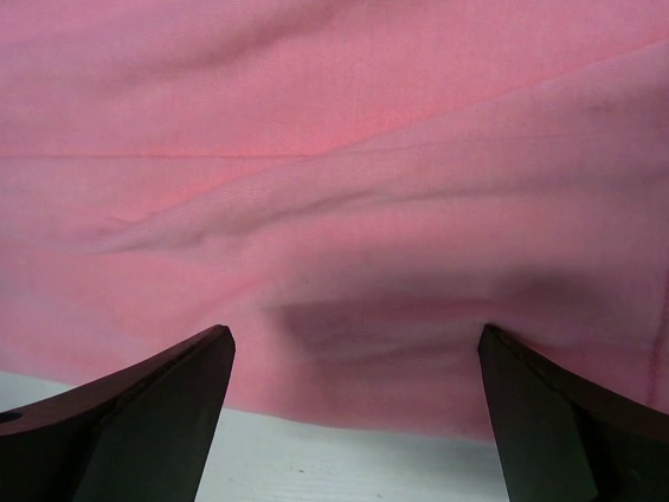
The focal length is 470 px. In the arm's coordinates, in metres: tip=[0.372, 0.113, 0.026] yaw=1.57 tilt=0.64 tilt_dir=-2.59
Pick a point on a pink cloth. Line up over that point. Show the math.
Pink cloth: pixel (349, 179)
Where the gripper would land: (372, 321)
Error right in the image ≈ -0.008 m
Error up in the image ≈ 0.048 m
Image right, in the arm's axes = (cos(yaw), sin(yaw)) = (cos(1.57), sin(1.57)) = (0.001, 1.000)
Image up, in the arm's axes = (-sin(yaw), cos(yaw)) = (-1.000, 0.001)
Move = error right × image right + error up × image up = -0.008 × (0.001, 1.000) + 0.048 × (-1.000, 0.001) = (-0.048, -0.008) m
Goal = tip + move = (0.372, 0.113) + (-0.048, -0.008) = (0.324, 0.105) m
Distance to move = √((-0.048)² + (-0.008)²) = 0.049 m
Lined up already (within 0.02 m)? 0.049 ≥ 0.02, so no
